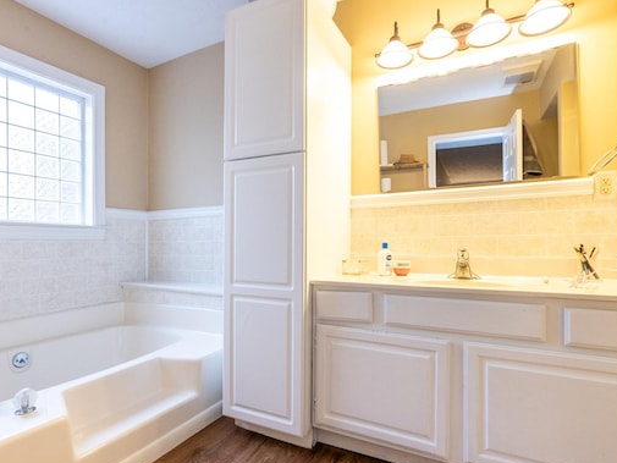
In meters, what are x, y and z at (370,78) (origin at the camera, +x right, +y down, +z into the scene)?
(0.37, -0.92, 2.08)

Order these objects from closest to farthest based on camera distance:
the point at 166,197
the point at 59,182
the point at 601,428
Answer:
the point at 601,428
the point at 59,182
the point at 166,197

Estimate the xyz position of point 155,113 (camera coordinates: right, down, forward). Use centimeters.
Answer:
(-136, -105, 296)

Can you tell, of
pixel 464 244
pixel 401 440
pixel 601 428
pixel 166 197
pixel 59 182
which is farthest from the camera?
pixel 166 197

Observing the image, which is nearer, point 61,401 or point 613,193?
point 61,401

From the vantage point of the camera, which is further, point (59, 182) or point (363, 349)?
point (59, 182)

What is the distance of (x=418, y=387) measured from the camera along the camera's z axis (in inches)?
54.9

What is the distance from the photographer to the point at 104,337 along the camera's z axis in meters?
2.37

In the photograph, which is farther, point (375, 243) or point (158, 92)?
point (158, 92)

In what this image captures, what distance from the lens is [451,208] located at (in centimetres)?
186

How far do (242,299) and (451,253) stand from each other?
1131 mm

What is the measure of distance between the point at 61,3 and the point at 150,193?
4.64 feet

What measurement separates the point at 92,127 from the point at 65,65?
17.2 inches

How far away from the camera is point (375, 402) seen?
147 cm

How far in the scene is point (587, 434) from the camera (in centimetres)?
118

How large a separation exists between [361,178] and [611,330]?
1.33 m

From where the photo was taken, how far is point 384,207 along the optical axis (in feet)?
6.59

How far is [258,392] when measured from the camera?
1637mm

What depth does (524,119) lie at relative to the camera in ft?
5.74

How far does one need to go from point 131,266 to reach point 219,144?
4.17 feet

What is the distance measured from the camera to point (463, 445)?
4.36 ft

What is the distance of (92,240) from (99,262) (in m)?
0.18

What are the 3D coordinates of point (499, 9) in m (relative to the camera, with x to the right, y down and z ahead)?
(0.98, -1.15, 1.82)
